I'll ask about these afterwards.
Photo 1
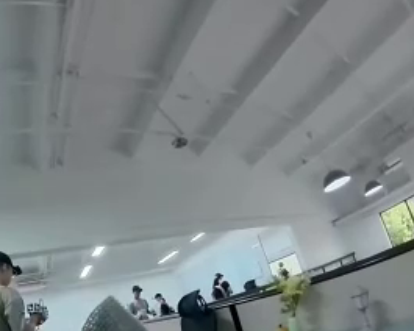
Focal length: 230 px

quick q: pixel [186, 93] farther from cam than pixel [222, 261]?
no
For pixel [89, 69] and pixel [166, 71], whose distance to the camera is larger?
pixel [166, 71]
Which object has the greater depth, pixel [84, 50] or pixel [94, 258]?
pixel [94, 258]
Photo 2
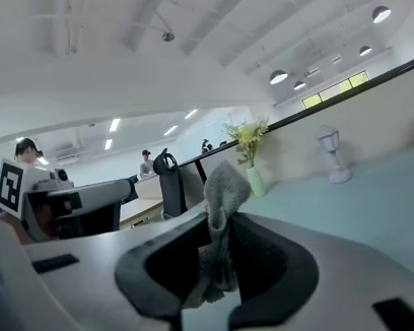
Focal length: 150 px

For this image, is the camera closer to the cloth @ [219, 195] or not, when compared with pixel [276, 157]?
yes
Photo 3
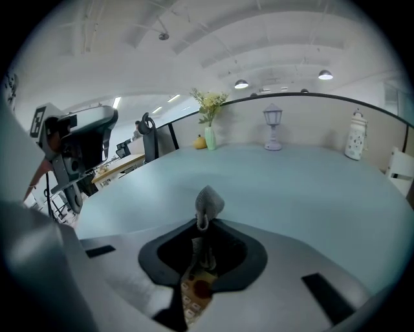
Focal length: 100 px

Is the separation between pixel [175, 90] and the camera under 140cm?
no
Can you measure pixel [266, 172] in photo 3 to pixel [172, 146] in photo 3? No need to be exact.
87cm
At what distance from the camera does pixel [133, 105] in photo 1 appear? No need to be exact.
321cm
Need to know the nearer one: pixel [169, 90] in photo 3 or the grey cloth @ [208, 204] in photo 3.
the grey cloth @ [208, 204] in photo 3
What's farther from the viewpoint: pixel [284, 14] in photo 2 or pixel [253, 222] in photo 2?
pixel [284, 14] in photo 2
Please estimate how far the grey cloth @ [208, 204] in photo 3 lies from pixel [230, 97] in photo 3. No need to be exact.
619cm
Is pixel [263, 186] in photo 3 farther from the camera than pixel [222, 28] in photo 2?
no
